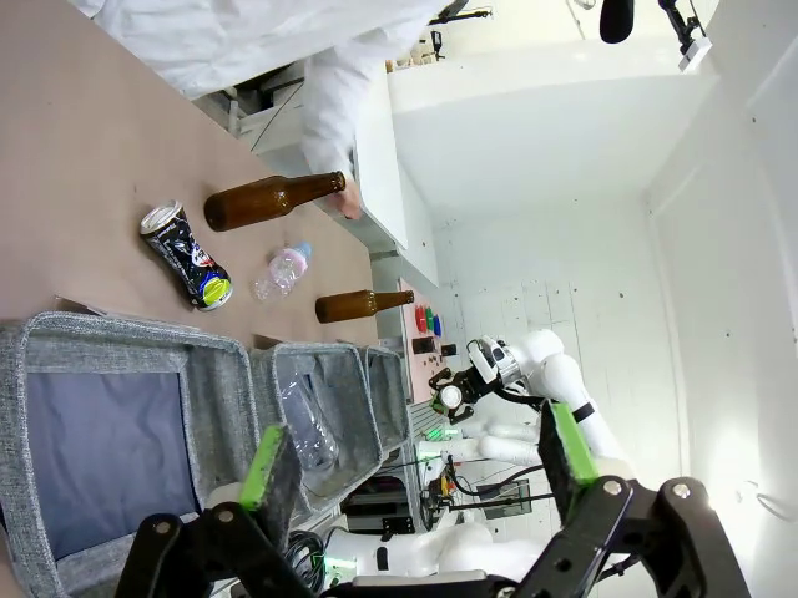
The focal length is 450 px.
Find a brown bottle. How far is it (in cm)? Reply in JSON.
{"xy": [262, 199], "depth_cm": 53.7}
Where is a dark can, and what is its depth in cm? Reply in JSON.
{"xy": [165, 229], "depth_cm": 41.9}
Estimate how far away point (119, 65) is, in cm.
39.2
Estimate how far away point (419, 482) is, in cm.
195.1
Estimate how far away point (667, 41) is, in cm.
166.0
